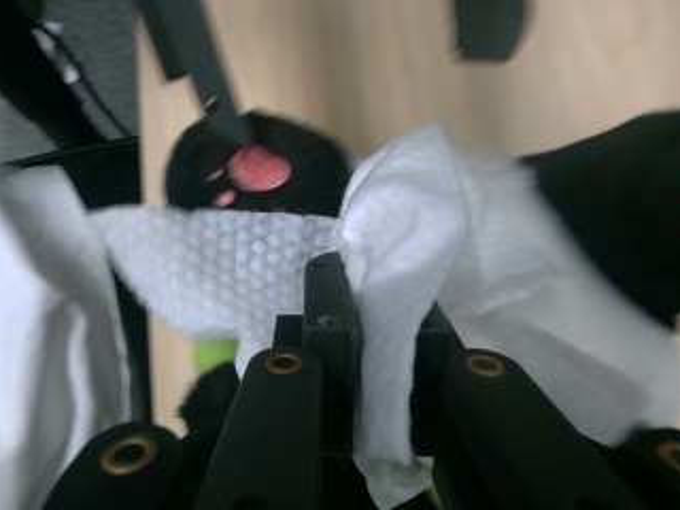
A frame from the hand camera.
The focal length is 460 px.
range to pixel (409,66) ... 23.0 cm
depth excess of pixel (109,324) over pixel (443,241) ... 20.3 cm
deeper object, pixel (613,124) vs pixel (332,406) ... pixel (613,124)
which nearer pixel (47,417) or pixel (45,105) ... pixel (47,417)
